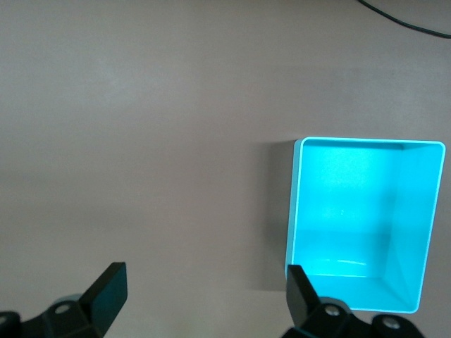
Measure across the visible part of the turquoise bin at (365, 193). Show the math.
Real size ≈ 32.2 cm
Edge pixels: (357, 309), (370, 139)
Size in the image = sqrt((370 - 357)^2 + (309 - 139)^2) = 170 px
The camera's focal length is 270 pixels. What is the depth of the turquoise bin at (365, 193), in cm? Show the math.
Depth = focal length * real size / size in the image = 270 * 32.2 / 170 = 51.1 cm
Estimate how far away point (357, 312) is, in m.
0.606
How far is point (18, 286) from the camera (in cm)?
63.8
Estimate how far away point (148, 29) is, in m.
0.522
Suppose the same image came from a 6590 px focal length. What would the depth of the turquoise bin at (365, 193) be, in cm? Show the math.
Depth = focal length * real size / size in the image = 6590 * 32.2 / 170 = 1248.2 cm
